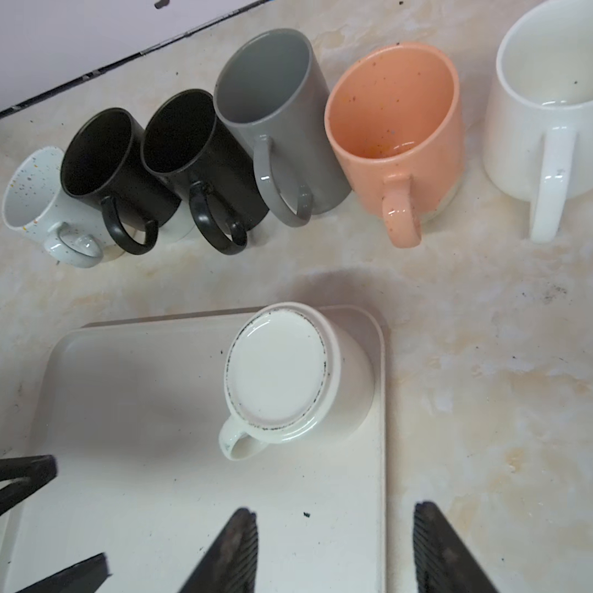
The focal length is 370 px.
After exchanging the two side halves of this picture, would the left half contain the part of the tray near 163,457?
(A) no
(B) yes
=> A
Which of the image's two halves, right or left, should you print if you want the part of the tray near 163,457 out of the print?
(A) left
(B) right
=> B
